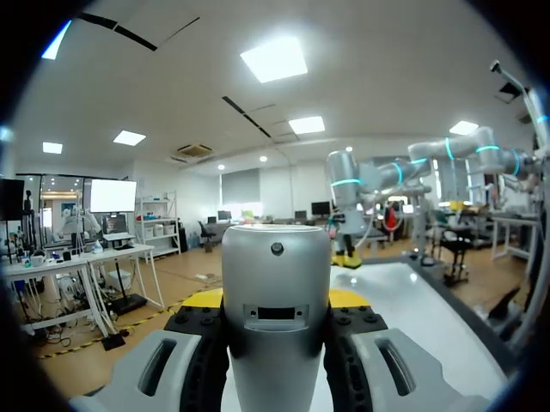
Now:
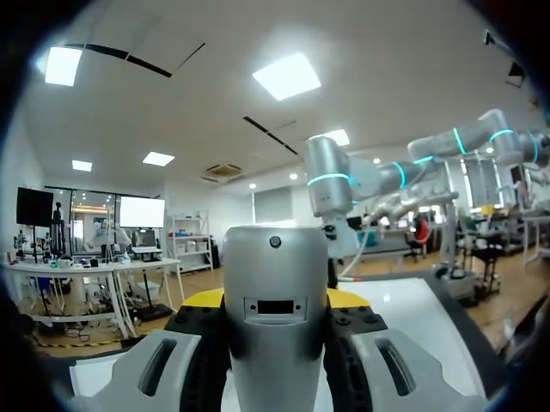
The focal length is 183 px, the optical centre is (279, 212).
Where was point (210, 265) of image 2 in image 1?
[177, 249]
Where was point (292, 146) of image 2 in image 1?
[266, 128]
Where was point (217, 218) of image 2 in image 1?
[185, 200]
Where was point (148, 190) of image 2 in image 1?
[116, 172]
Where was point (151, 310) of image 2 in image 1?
[126, 301]
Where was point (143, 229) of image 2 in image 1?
[113, 214]
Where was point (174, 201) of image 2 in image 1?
[142, 182]
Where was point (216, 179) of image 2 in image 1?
[185, 160]
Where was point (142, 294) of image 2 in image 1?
[114, 285]
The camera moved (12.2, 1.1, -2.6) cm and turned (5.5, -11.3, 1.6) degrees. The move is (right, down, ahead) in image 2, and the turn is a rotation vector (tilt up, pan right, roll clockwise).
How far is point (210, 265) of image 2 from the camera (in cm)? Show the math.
In image 1: (177, 249)
Lens distortion: too large to triangulate
Depth by eye ≈ 471.2 cm
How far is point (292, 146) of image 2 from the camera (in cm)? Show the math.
In image 1: (266, 128)
Lens distortion: too large to triangulate
Depth by eye ≈ 345.5 cm
